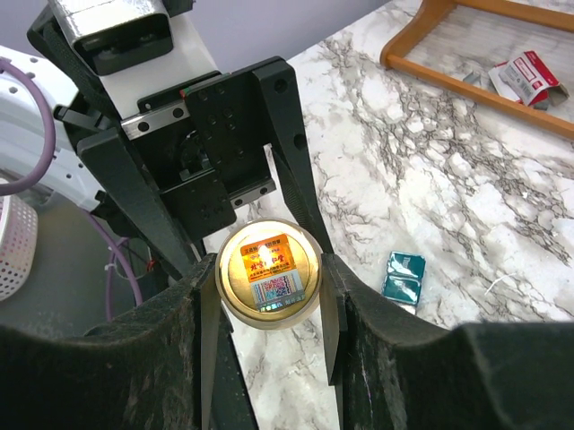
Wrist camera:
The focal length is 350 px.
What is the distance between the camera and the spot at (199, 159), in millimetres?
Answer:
Looks like 216 millimetres.
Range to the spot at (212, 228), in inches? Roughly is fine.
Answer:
Its depth is about 10 inches.
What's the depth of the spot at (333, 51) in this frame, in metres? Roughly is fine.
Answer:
Maybe 0.65 metres.
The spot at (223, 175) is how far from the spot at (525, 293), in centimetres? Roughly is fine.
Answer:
It comes to 34 centimetres.
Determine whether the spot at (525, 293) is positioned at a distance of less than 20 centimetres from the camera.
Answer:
no
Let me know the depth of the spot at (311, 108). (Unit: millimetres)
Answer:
Somewhere near 593 millimetres.
